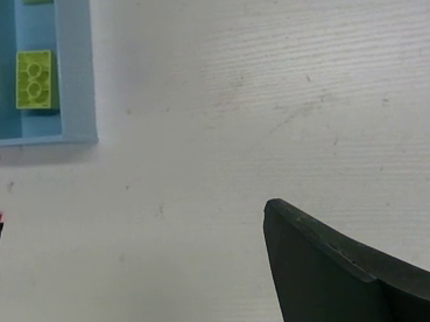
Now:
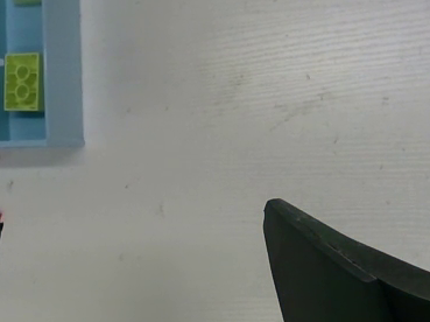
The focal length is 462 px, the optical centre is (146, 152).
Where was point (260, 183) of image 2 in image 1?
[260, 184]
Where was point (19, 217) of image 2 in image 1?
[20, 218]
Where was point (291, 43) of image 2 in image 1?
[292, 45]
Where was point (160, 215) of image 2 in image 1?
[161, 215]
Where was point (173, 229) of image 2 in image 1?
[173, 229]
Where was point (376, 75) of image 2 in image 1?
[377, 77]
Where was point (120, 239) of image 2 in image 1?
[121, 239]
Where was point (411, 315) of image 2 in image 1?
on the gripper
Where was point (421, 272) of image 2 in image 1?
on the gripper
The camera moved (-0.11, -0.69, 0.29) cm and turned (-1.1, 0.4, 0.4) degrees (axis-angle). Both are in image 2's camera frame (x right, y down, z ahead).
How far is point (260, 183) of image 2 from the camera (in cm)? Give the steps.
In image 1: (260, 184)
Lens distortion: small
Corrected for the turn = (260, 184) rotated by (1.1, -0.4, -0.4) degrees = (257, 174)
Shift in y = 174 - 183 = -9 px, too small to triangulate
Depth by eye ≈ 36.0 cm
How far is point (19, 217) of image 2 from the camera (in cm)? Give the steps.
In image 1: (20, 218)
Lens distortion: small
Corrected for the turn = (20, 218) rotated by (1.1, -0.4, -0.4) degrees = (17, 210)
Shift in y = 210 - 217 = -7 px, too small to triangulate
Depth by eye ≈ 41.0 cm
